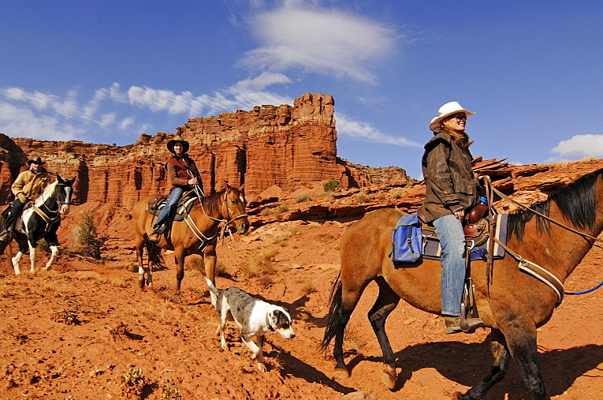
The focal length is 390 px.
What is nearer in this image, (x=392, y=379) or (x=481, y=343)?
(x=392, y=379)

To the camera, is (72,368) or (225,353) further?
(225,353)

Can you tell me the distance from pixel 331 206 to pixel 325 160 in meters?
31.4

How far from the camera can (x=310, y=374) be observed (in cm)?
651

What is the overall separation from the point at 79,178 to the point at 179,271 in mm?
71732

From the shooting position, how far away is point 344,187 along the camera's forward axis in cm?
5295

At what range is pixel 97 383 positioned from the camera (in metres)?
4.27

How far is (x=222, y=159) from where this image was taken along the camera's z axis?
205 ft

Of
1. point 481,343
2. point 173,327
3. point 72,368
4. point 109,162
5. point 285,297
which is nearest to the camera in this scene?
point 72,368

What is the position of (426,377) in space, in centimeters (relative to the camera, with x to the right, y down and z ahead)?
(223, 315, 676)

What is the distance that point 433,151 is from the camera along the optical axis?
535 cm

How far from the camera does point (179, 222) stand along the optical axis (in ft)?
32.2

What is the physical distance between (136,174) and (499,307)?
7182 centimetres

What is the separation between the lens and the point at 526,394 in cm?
599

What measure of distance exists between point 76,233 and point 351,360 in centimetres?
4688

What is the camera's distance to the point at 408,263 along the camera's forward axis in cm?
557

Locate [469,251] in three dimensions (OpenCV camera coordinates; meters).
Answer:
(2.22, 0.68, 5.08)

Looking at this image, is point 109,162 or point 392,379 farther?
point 109,162

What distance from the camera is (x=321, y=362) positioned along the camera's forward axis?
743cm

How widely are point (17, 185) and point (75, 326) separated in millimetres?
7368

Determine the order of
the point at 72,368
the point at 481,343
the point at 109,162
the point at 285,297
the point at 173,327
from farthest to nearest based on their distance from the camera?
the point at 109,162 → the point at 285,297 → the point at 481,343 → the point at 173,327 → the point at 72,368

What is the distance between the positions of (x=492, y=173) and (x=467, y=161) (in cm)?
1714

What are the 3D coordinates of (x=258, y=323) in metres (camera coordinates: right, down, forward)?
(-0.61, 1.79, 5.60)
